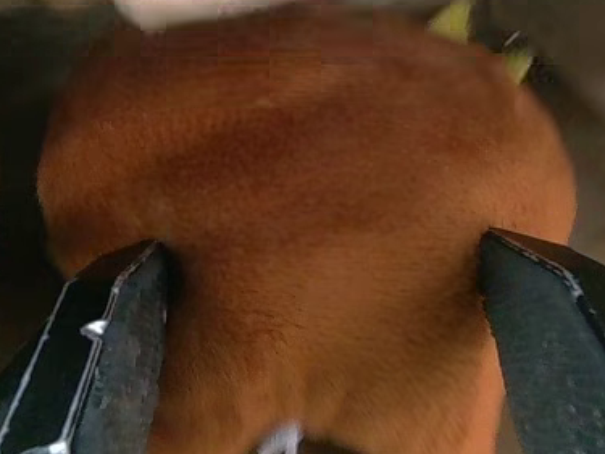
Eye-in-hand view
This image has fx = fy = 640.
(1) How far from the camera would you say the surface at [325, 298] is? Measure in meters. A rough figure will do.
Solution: About 0.10 m
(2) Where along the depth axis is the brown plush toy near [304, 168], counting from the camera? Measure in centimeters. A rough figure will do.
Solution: About 9 cm
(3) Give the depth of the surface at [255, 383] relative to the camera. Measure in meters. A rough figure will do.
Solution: About 0.10 m
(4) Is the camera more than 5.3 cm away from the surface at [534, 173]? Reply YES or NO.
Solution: YES
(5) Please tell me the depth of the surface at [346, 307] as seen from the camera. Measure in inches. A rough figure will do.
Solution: About 4 in
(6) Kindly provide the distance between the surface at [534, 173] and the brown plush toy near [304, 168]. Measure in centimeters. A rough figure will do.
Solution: About 4 cm
